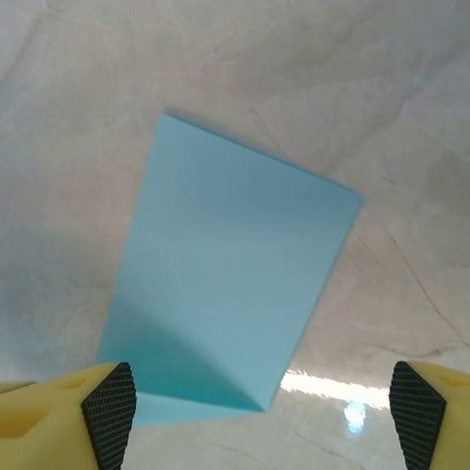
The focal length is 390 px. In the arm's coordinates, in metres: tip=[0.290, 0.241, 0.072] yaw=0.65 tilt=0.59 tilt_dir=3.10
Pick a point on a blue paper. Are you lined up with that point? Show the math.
Blue paper: at (237, 234)
Where the gripper would land: (335, 313)
Error right in the image ~ -0.043 m
Error up in the image ~ 0.029 m
Image right, in the arm's axes = (cos(yaw), sin(yaw)) = (cos(0.65), sin(0.65)) = (0.796, 0.605)
Image up, in the arm's axes = (-sin(yaw), cos(yaw)) = (-0.605, 0.796)
Move = error right * image right + error up * image up = -0.043 * (0.796, 0.605) + 0.029 * (-0.605, 0.796) = (-0.052, -0.003) m
Target = tip + move = (0.290, 0.241) + (-0.052, -0.003) = (0.238, 0.238) m
Length of the move = sqrt((-0.052)**2 + (-0.003)**2) = 0.052 m
Lined up (within 0.02 m)? 0.052 >= 0.02, so no
